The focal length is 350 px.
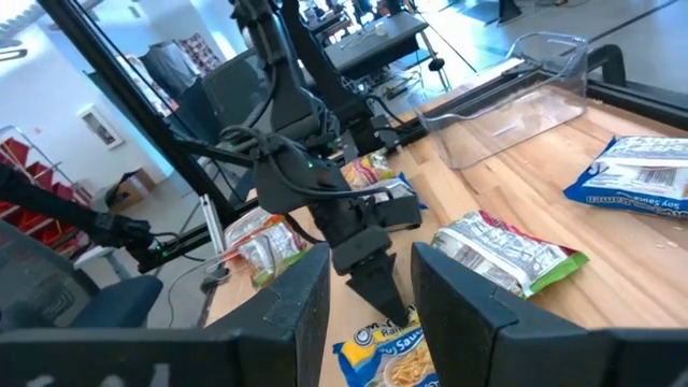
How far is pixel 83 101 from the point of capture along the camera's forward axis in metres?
4.815

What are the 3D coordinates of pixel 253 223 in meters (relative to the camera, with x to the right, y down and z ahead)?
(-0.178, 0.055, 0.708)

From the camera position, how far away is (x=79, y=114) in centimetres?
482.3

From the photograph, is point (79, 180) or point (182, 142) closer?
point (182, 142)

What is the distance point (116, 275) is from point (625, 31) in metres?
3.767

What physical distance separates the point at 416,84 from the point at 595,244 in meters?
3.286

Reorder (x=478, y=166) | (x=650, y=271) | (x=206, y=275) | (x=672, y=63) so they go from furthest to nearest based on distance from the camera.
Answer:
(x=672, y=63), (x=206, y=275), (x=478, y=166), (x=650, y=271)

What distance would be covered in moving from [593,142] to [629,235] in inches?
7.32

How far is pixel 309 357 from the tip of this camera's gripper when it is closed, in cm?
4.5

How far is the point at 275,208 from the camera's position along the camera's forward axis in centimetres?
32.9

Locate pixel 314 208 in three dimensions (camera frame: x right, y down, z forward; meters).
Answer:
(-0.028, 0.013, 0.375)

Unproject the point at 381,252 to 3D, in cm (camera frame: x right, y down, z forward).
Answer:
(4.1, 5.6, 35.0)

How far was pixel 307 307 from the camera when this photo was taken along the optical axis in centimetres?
6.7

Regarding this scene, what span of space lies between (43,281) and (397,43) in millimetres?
1847

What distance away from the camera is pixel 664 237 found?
33.2 cm

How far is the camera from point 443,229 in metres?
0.426

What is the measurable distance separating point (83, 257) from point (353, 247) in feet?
6.134

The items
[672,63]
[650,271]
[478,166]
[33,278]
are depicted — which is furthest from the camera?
[672,63]

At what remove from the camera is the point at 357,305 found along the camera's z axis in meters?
0.447

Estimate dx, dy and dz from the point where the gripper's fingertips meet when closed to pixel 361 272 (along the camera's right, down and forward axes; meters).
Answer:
(0.011, 0.059, 0.245)

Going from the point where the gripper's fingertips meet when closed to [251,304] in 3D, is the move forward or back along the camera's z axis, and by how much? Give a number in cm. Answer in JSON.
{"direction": "back", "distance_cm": 4.4}

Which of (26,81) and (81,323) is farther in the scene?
(26,81)

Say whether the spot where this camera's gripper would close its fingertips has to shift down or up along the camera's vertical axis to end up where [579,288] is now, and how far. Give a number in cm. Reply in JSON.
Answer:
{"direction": "down", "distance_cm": 7.0}

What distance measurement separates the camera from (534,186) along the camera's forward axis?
46.7 cm

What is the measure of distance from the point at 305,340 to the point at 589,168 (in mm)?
462

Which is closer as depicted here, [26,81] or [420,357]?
[420,357]

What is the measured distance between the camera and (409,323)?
382mm
